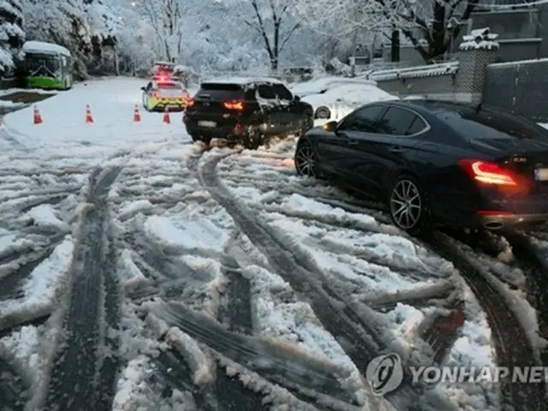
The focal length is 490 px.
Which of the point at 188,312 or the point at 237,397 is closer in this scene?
the point at 237,397

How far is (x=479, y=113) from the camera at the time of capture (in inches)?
233

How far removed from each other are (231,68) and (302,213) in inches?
1905

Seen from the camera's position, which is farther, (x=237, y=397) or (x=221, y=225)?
(x=221, y=225)

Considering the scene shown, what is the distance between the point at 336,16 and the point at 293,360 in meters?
26.8

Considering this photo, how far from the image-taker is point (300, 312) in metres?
3.74

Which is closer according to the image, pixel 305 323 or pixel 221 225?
pixel 305 323

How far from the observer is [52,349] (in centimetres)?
321

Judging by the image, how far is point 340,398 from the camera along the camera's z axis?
2811 millimetres

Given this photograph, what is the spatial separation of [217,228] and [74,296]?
2.02 meters

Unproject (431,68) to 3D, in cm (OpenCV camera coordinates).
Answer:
(718, -621, 2245)

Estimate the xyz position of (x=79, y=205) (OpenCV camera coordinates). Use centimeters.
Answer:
(-257, 1, 650)

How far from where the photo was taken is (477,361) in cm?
318

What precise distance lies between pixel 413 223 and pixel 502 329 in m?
2.14

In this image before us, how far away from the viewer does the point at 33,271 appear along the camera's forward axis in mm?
4387

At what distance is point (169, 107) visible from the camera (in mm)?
20828

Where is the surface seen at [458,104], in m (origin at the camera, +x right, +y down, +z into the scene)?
(2.33, -1.27, 6.24)

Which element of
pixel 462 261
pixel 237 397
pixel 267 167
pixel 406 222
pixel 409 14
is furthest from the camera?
pixel 409 14

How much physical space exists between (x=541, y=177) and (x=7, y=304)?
4.92 metres

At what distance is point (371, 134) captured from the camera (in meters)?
6.63

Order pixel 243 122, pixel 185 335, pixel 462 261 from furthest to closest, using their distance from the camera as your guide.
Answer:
pixel 243 122, pixel 462 261, pixel 185 335

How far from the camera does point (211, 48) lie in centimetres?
5322

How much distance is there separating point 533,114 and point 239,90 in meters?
10.2
